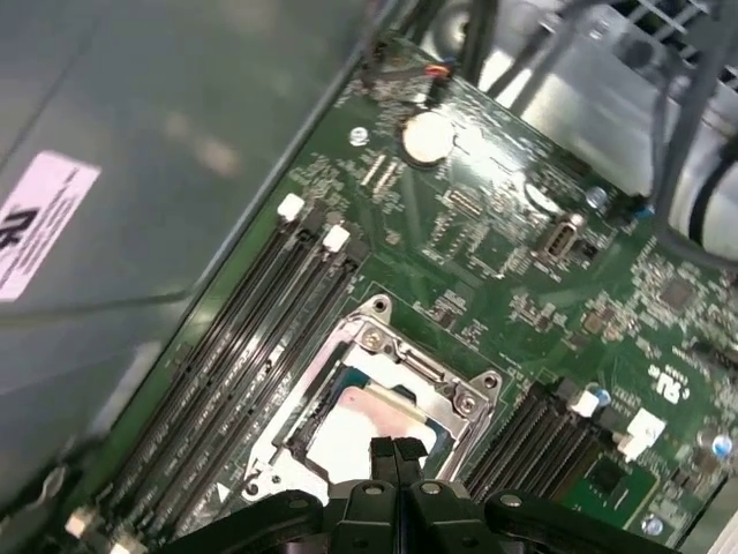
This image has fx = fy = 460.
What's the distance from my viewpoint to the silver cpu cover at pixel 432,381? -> 19 centimetres.
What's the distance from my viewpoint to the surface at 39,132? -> 7 centimetres.
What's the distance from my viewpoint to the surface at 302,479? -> 19 centimetres.
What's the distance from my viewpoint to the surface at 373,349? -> 18 centimetres.
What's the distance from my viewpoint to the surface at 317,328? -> 19 centimetres.
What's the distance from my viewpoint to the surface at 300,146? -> 19 centimetres.
